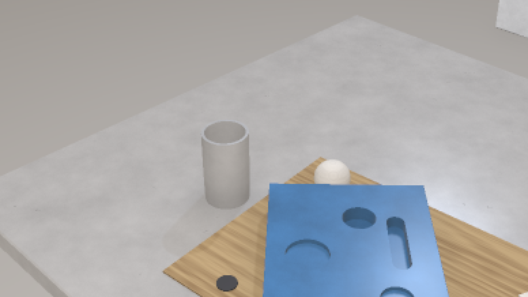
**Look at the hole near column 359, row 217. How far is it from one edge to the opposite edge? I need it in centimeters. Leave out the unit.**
3.6

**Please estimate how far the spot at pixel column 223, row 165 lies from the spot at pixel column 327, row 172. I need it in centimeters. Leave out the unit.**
11.9

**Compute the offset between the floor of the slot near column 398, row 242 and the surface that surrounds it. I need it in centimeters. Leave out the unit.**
1.4

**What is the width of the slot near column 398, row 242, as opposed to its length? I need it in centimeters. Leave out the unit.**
1.9

